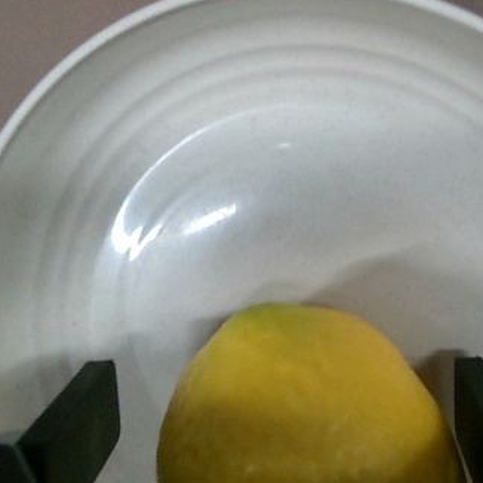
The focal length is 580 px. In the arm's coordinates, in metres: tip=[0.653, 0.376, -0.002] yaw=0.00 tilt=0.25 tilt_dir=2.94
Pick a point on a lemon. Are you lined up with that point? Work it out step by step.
Lemon: at (300, 411)
Spot straight below the gripper: (287, 366)
Error right in the picture ≈ 0.017 m
Error up in the picture ≈ 0.013 m (measured parallel to the ground, though from here the point appears below the landing spot)
Picture right, in the arm's axes = (cos(yaw), sin(yaw)) = (cos(0.00), sin(0.00)) = (1.000, 0.000)
Picture up, in the arm's axes = (-sin(yaw), cos(yaw)) = (0.000, 1.000)
Move = error right · picture right + error up · picture up = 0.017 · (1.000, 0.000) + 0.013 · (0.000, 1.000) = (0.017, 0.013) m
Target = tip + move = (0.653, 0.376) + (0.017, 0.013) = (0.670, 0.389) m
Length of the move = √(0.017² + 0.013²) = 0.021 m
Lined up (within 0.02 m)? 0.021 ≥ 0.02, so no
